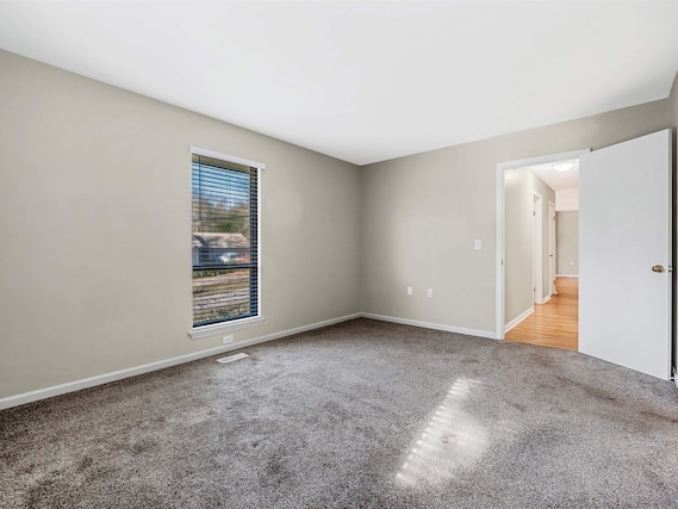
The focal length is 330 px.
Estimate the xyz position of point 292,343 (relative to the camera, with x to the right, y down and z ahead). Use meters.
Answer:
(-0.55, 1.06, 3.94)

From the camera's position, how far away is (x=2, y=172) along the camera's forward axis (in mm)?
2296

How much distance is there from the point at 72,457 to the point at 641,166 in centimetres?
468

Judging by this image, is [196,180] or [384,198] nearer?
[196,180]

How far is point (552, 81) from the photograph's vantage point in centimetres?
278

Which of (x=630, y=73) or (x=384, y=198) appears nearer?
(x=630, y=73)

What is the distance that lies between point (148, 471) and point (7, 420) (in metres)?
1.31

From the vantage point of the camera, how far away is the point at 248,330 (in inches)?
151

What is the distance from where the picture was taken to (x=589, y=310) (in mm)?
3386

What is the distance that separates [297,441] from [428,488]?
760 mm

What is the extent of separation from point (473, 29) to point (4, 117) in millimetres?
3238

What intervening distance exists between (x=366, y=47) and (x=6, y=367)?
335 cm

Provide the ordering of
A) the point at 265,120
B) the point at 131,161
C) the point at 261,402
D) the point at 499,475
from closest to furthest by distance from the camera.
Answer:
1. the point at 499,475
2. the point at 261,402
3. the point at 131,161
4. the point at 265,120

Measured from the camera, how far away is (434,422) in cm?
214

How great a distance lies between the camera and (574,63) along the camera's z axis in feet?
8.25

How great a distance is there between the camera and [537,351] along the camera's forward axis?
3.63 m

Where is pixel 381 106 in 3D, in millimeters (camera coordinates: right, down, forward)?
(416, -1438, 3238)

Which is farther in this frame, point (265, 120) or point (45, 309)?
point (265, 120)

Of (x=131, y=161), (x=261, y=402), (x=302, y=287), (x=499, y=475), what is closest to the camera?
(x=499, y=475)

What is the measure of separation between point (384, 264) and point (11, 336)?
421cm

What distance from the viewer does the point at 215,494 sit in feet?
4.97

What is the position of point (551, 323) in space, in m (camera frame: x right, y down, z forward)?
(3.13, 1.02, 4.94)

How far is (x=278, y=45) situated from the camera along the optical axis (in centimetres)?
226
